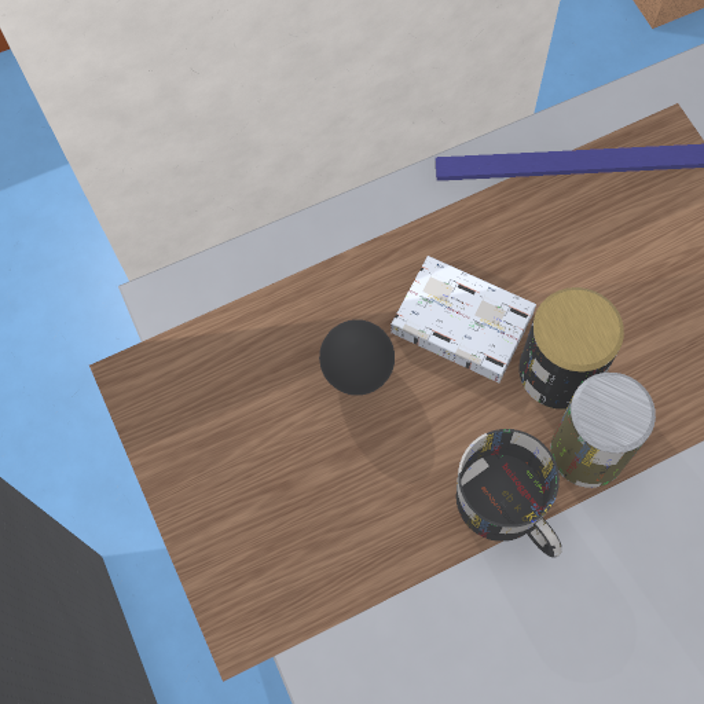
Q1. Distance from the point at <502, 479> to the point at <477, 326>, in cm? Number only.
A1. 14

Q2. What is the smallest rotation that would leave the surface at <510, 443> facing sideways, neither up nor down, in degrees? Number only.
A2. 2

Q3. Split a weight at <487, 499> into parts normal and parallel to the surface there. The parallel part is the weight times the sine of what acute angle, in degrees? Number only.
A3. 0

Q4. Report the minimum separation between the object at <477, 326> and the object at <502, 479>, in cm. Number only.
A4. 7

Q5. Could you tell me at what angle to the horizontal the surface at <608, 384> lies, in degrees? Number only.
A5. 0

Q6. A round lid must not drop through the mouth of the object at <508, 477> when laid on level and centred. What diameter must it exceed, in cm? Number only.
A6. 8

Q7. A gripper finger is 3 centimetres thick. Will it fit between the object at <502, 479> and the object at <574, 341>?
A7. Yes

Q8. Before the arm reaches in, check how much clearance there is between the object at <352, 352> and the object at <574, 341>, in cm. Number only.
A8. 11

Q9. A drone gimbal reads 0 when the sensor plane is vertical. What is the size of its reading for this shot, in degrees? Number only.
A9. 69

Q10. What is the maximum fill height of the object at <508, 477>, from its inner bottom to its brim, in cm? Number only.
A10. 6

